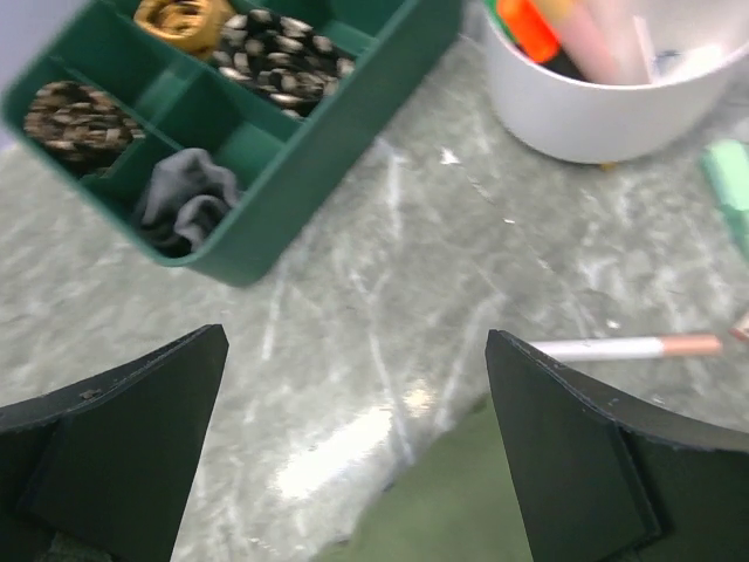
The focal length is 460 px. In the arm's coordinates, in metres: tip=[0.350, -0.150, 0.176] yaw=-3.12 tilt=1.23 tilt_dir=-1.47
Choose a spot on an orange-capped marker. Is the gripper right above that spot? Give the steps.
Orange-capped marker: pixel (534, 35)
Going straight down, the gripper lands at: (416, 393)
Offset right in the picture ≈ 0.076 m
Offset up in the picture ≈ 0.159 m
Picture right, in the arm's axes = (cos(yaw), sin(yaw)) = (cos(-3.12), sin(-3.12)) = (-1.000, -0.022)
Picture up, in the arm's axes = (-sin(yaw), cos(yaw)) = (0.022, -1.000)
Move = offset right * picture right + offset up * picture up = 0.076 * (-1.000, -0.022) + 0.159 * (0.022, -1.000) = (-0.073, -0.161) m
Goal = tip + move = (0.350, -0.150) + (-0.073, -0.161) = (0.277, -0.311) m
Distance to move = sqrt((-0.073)^2 + (-0.161)^2) = 0.177 m
Lined up (within 0.02 m)? 0.177 >= 0.02, so no
